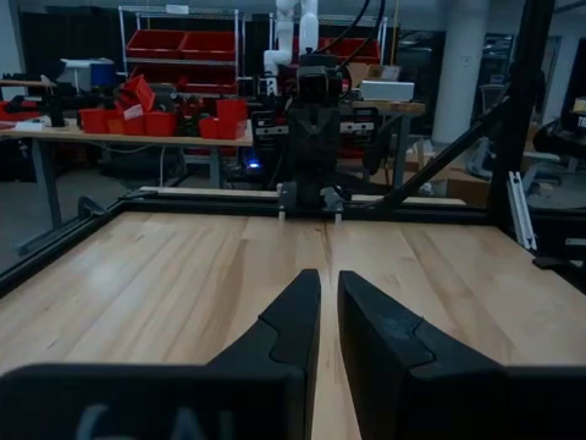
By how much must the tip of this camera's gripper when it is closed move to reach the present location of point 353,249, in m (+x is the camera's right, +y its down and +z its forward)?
(0.086, 0.028, 0.527)

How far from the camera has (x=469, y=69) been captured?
15.544 feet

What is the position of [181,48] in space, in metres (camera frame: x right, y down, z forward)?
(-1.286, -1.974, 4.569)

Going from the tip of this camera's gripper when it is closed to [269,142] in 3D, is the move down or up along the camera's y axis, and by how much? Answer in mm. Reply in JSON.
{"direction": "up", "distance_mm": 138}

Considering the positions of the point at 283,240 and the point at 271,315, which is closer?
the point at 271,315

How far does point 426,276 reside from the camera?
0.55 meters

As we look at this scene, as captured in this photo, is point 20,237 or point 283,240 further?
point 20,237

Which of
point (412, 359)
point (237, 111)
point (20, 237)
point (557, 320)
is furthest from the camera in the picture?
point (20, 237)

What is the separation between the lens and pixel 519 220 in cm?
70.6

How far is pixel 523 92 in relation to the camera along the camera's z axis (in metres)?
0.70

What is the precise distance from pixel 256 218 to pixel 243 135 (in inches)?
63.67

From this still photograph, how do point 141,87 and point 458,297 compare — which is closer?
point 458,297

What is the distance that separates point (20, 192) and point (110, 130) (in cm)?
253.9

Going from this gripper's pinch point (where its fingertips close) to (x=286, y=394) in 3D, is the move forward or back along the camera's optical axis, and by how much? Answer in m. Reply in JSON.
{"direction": "back", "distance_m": 0.075}

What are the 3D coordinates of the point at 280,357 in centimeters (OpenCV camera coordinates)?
(-0.2, 2.1, 6.1)

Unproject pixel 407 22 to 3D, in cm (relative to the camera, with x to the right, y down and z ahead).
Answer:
(138.7, -239.3, 477.8)

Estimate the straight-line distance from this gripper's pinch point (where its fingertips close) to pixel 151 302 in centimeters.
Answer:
41.4

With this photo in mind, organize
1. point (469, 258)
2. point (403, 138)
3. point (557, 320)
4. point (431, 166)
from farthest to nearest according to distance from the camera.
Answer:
point (403, 138) > point (431, 166) > point (469, 258) > point (557, 320)

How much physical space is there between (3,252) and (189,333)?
10.189 ft

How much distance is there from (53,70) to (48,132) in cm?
316.5

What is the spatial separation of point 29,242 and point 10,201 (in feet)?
4.46

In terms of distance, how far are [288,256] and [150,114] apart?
200.5cm

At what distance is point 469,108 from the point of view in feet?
15.87

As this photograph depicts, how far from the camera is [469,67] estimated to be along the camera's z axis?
4.74 meters

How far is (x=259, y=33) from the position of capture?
15.068 feet

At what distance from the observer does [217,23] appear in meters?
4.65

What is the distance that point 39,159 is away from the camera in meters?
2.91
